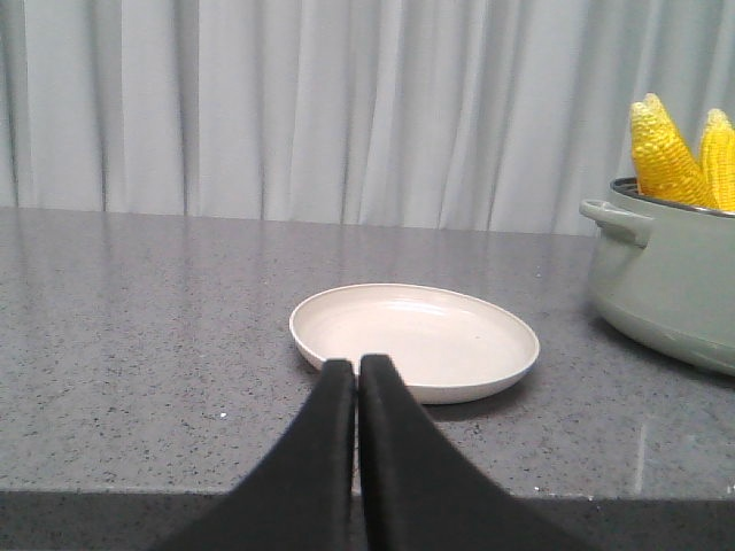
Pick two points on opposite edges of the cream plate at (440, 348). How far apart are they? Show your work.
Actual span ≈ 19.3 cm
Opposite edges: (295, 308), (528, 372)
Apparent span = sqrt((528 - 295)^2 + (372 - 308)^2) = 242 px
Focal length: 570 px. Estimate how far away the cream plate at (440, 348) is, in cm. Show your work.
Depth = focal length * actual span / apparent span = 570 * 19.3 / 242 = 45.5 cm
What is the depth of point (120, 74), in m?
0.850
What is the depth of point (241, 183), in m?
0.889
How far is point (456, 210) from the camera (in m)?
0.922
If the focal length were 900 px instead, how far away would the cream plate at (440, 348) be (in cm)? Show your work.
Depth = focal length * actual span / apparent span = 900 * 19.3 / 242 = 71.8 cm
